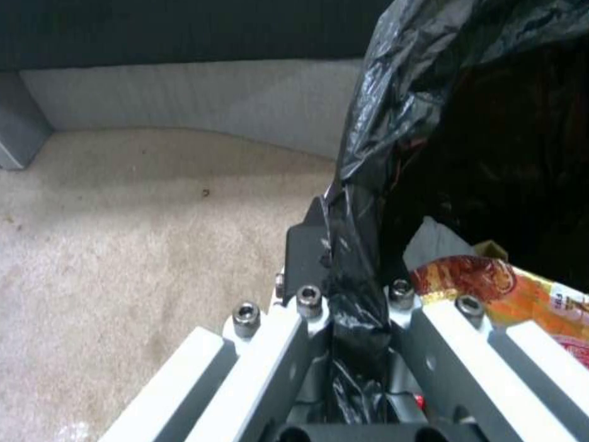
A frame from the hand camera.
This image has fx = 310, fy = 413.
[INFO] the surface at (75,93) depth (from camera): 0.669 meters
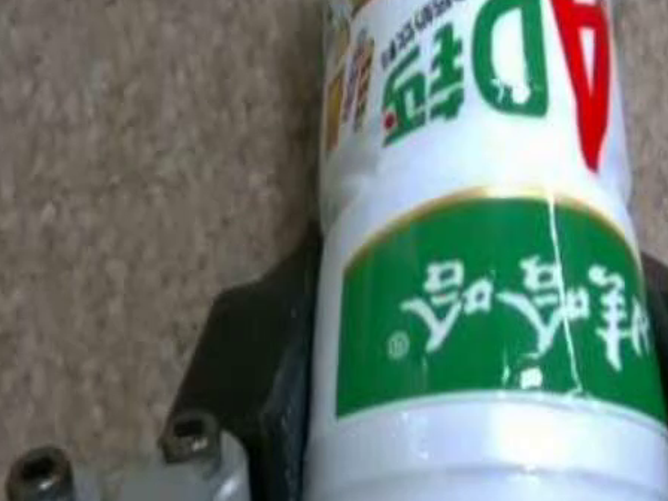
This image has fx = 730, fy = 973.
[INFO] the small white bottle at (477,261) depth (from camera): 0.087 meters
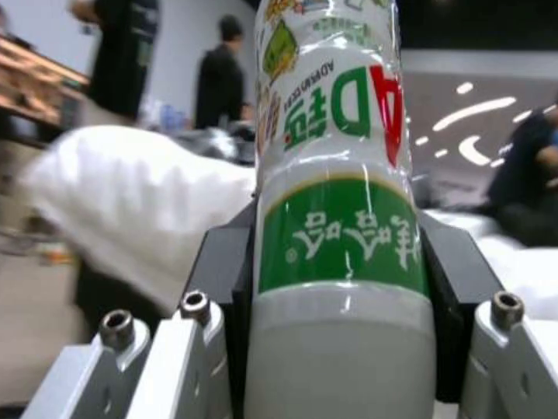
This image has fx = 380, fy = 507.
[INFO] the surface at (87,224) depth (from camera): 0.849 meters
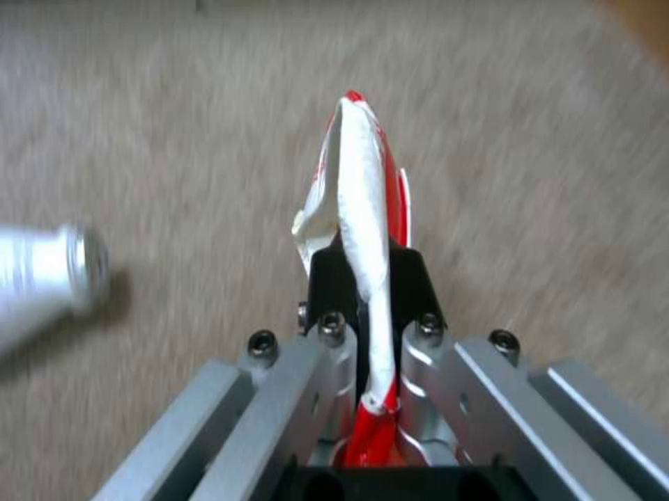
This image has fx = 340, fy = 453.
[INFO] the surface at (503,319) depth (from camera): 0.165 meters
